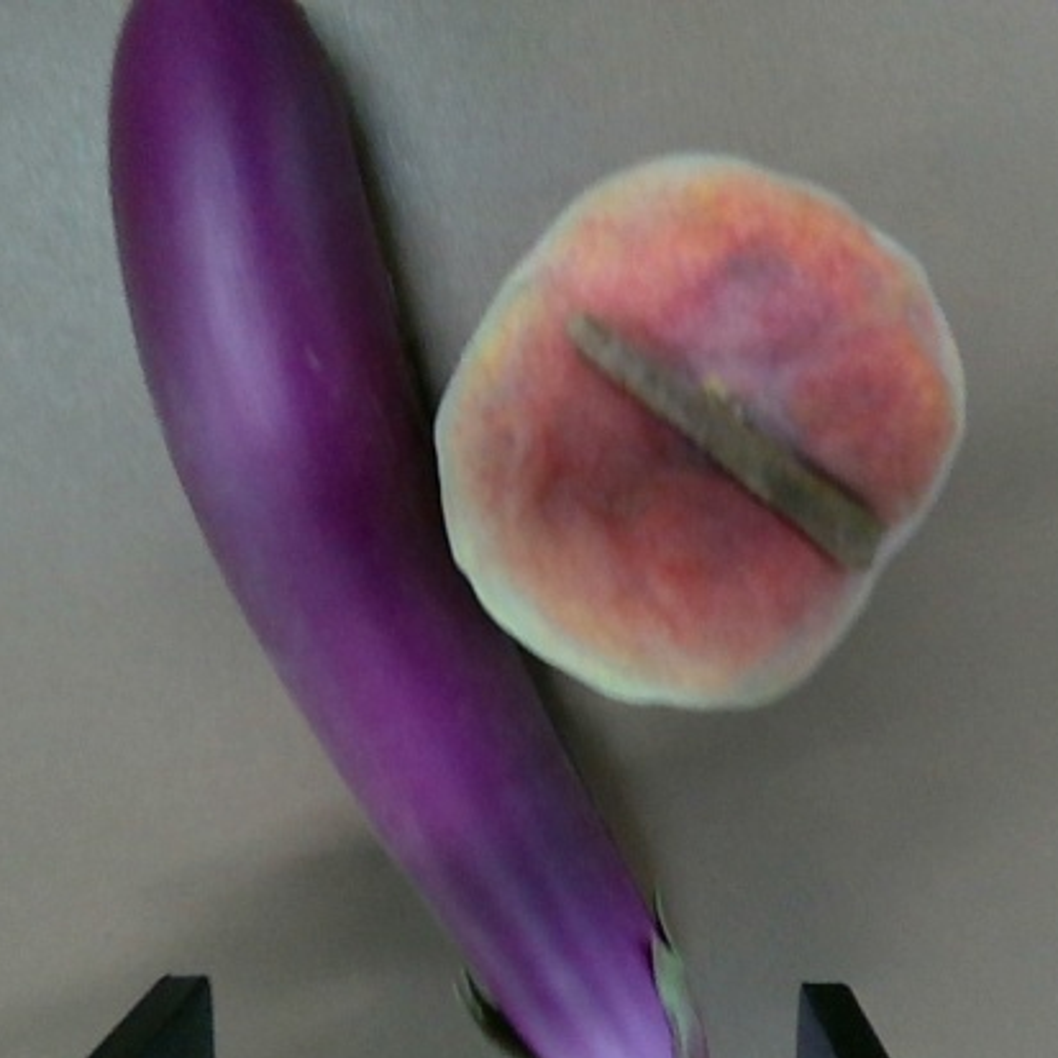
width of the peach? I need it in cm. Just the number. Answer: 6.8
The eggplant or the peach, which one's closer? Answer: peach
